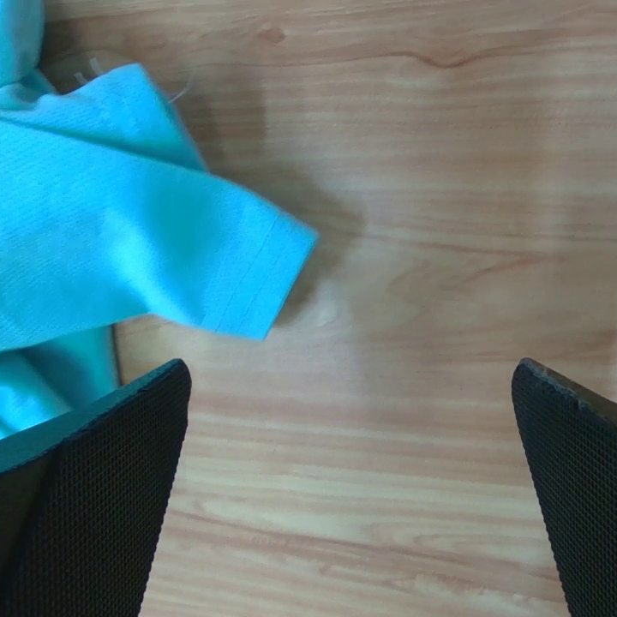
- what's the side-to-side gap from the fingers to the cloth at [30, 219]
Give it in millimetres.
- Left 95 mm
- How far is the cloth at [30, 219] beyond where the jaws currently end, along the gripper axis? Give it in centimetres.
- 3.9 cm
